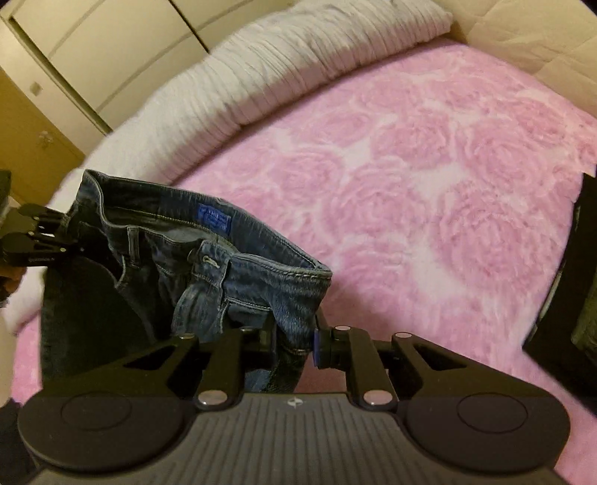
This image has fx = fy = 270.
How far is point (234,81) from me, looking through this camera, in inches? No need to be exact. Approximately 19 in.
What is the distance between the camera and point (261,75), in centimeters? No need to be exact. Somewhere near 47 cm.
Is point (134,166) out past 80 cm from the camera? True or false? false
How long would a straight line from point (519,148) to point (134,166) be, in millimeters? My estimate is 680 mm.
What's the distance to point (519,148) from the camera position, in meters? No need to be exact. That's 0.25 m.
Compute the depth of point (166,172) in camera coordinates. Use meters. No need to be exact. Its depth is about 0.51 m.
